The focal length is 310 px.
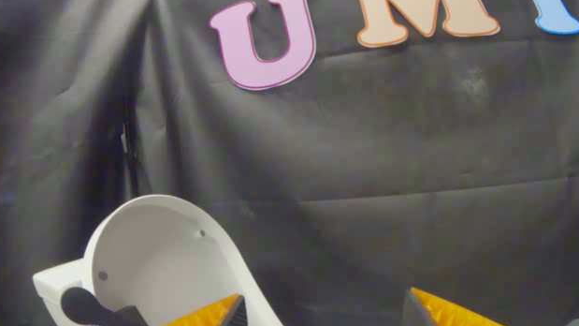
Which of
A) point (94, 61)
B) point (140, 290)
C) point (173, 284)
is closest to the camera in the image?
point (140, 290)

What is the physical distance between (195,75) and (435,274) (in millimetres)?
932

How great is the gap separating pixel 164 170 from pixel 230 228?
27.9 centimetres

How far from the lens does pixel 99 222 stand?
0.69 m

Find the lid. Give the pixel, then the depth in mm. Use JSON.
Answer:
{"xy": [158, 268], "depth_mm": 413}

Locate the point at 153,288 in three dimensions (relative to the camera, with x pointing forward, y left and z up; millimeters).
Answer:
(385, 205, -205)

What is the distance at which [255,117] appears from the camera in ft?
2.70

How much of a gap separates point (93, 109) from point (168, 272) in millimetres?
580

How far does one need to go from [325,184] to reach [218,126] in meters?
0.37

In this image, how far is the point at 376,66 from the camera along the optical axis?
68.5 centimetres

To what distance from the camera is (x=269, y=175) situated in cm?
80.5

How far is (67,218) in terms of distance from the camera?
60.2 centimetres

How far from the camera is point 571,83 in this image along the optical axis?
493 mm

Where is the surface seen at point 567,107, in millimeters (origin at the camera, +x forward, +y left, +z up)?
(501, -656, 173)

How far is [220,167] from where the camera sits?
2.832 ft

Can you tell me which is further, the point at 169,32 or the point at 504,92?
the point at 169,32

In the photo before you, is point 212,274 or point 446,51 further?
point 446,51

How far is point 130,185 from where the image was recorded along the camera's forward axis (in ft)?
2.67

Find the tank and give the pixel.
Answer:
[57,288]
